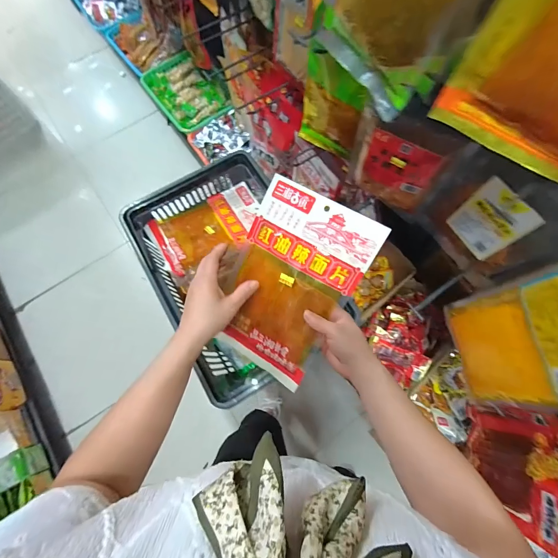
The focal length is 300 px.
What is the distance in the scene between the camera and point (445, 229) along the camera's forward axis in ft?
1.88

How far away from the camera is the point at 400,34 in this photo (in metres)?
0.30

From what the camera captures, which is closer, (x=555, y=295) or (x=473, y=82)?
(x=473, y=82)

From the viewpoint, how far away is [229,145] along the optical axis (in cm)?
122.1

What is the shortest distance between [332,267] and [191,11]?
115.1cm

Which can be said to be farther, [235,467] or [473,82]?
[473,82]

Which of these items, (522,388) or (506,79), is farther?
(522,388)

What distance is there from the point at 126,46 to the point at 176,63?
293mm

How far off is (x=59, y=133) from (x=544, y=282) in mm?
2017

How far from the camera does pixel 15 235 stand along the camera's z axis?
4.710 feet

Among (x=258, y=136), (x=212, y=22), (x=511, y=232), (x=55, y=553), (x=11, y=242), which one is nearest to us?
(x=55, y=553)

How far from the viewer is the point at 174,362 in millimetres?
350

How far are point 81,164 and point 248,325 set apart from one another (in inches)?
64.18

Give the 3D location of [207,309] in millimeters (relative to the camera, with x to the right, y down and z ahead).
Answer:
(-88, 37, 372)

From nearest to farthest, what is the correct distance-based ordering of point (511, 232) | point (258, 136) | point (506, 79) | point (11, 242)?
point (506, 79) → point (511, 232) → point (258, 136) → point (11, 242)

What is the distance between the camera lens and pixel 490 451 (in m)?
0.67

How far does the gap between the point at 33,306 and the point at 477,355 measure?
64.55 inches

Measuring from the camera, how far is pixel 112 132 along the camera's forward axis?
1.63 metres

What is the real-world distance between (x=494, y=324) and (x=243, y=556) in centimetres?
46.4

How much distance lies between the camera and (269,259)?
0.44 metres

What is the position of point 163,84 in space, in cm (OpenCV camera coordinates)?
(-51.1, -86.3, 133.4)

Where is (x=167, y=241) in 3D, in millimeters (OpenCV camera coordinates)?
(-245, -83, 663)

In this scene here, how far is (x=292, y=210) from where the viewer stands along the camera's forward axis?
42.1 cm
